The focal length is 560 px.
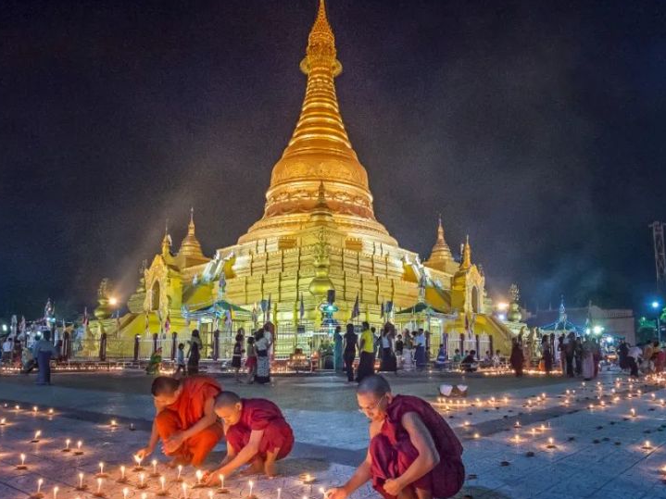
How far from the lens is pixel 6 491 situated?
4.58m

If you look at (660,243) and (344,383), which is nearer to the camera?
(344,383)

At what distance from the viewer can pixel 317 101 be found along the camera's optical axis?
44.9 meters

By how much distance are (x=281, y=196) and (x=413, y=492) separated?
128 feet

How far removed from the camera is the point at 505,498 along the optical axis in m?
4.32

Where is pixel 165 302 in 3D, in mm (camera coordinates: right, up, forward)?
(-11484, -3632, 37968)

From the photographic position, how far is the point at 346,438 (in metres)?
7.03

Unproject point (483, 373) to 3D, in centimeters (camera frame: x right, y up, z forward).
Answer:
(642, -532, 2359)

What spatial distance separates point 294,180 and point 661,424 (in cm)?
3542

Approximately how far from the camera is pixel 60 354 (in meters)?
30.6

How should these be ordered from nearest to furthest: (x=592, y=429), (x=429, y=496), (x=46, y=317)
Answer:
(x=429, y=496), (x=592, y=429), (x=46, y=317)

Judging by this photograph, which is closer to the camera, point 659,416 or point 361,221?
point 659,416

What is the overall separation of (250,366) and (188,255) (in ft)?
115

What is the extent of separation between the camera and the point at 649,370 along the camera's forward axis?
23426 millimetres

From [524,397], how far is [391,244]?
2898cm

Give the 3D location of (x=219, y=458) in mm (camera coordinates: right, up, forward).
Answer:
(-1239, -2279, 5961)

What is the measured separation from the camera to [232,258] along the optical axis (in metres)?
40.6

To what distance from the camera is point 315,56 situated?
46.0 metres

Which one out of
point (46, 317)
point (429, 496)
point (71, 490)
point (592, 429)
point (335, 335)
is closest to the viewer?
point (429, 496)

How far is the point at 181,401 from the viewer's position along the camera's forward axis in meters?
5.83

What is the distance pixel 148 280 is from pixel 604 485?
3906 cm

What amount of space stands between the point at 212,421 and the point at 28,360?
21441 mm

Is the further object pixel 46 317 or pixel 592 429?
pixel 46 317
